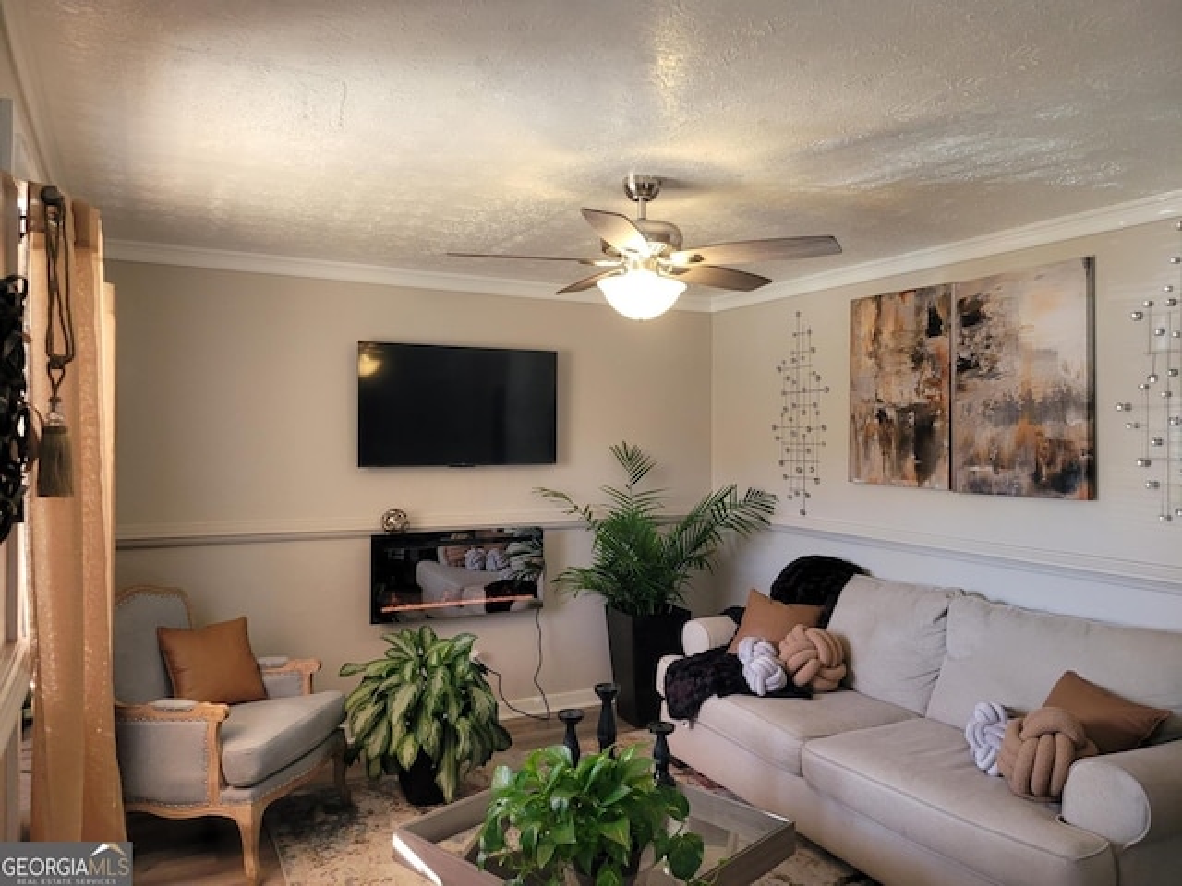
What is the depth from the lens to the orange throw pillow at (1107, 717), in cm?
272.5
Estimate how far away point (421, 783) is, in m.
3.623
